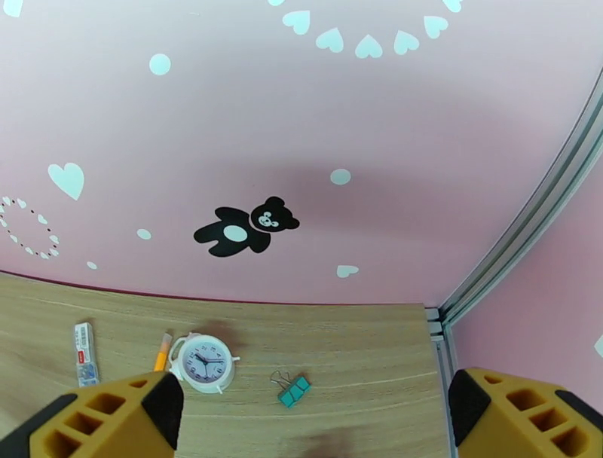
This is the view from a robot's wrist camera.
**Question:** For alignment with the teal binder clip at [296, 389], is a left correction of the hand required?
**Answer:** yes

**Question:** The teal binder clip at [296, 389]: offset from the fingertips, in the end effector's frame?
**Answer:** left 2.6 cm, then down 32.8 cm, then forward 23.3 cm

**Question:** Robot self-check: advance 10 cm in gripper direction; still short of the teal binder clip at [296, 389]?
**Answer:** yes

